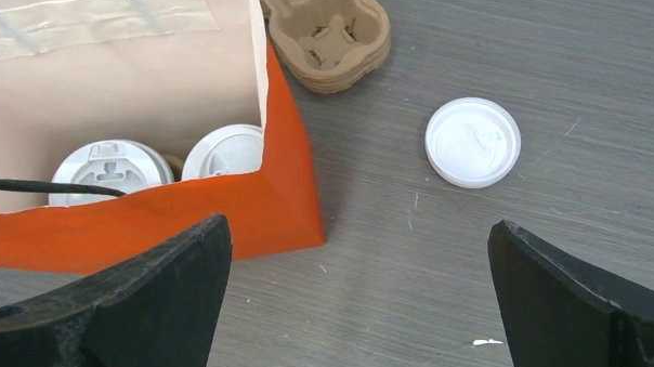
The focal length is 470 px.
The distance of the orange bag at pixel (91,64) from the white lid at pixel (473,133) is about 0.334 metres.
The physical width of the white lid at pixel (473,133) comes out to 0.092 metres.
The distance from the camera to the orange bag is 0.302 metres.
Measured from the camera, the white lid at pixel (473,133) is 0.471 metres away.
